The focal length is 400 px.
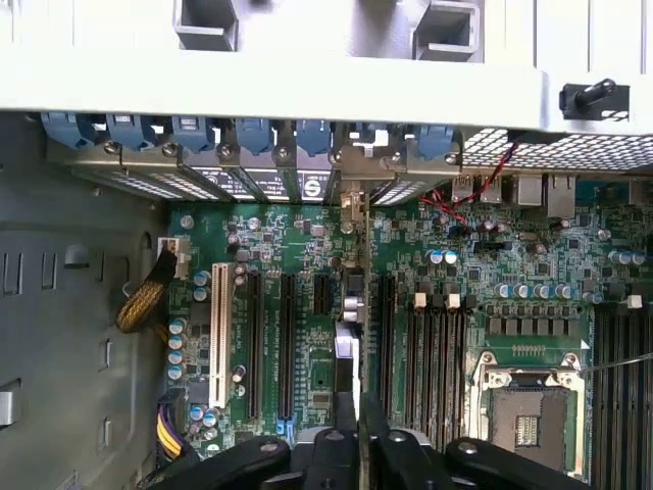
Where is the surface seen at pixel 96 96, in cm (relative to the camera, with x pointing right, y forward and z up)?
(-5.7, 9.9, 3.8)

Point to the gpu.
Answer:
[353, 338]

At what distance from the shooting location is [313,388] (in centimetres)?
25.3

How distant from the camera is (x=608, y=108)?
0.352 feet

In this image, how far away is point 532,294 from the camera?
258 mm

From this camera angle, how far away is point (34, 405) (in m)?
0.141

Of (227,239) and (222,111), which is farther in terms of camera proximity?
(227,239)

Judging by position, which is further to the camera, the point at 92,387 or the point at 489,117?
the point at 92,387

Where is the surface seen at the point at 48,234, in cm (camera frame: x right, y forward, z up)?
(-10.1, 14.5, 0.6)

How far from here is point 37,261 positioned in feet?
0.461

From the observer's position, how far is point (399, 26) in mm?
274

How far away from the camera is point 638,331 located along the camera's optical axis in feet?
0.852

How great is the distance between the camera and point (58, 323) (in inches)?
6.05

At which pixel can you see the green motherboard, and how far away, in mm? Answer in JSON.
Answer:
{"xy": [307, 230], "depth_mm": 254}

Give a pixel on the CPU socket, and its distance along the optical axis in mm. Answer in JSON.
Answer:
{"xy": [525, 419], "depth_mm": 257}

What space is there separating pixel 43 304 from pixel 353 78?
0.440ft

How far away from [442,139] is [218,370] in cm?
18.4

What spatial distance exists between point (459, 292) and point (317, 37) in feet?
0.639

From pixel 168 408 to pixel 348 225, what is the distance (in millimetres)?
148
